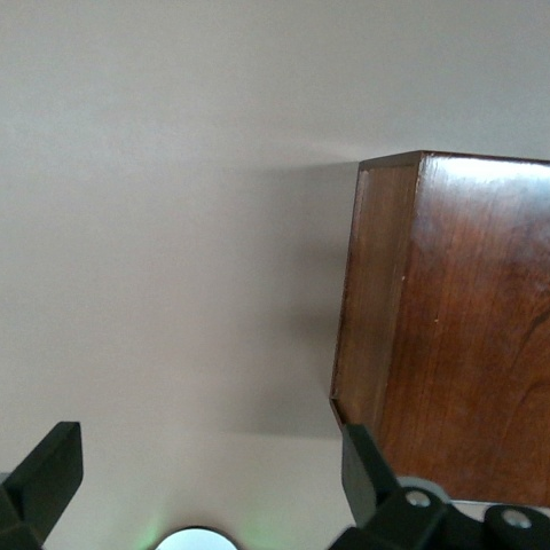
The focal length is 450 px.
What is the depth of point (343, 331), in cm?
61.7
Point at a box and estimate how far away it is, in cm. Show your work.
Pixel: (488, 332)
Edges: (462, 498), (492, 158)
Size in pixels = sqrt((492 - 462)^2 + (498 - 158)^2) = 341 px
Real size: about 33.8 cm
Depth = focal length * real size / size in pixels = 450 * 33.8 / 341 = 44.6 cm
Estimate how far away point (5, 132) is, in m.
0.583
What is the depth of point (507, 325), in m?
0.414
